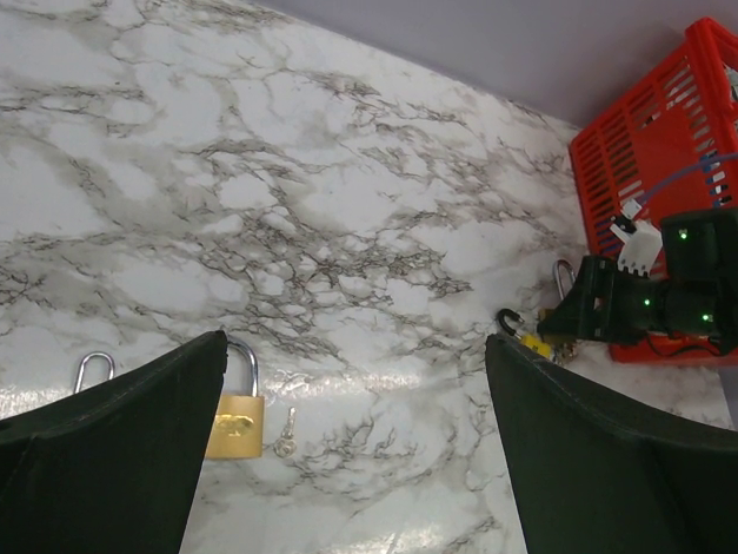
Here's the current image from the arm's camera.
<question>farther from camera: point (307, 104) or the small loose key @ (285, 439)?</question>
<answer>point (307, 104)</answer>
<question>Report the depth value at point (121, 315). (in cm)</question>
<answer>37.8 cm</answer>
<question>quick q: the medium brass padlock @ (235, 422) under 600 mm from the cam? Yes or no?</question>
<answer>yes</answer>
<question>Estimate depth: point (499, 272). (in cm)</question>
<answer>60.8 cm</answer>
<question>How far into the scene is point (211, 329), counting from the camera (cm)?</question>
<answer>41.6 cm</answer>
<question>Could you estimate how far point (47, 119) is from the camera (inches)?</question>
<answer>15.6 in</answer>
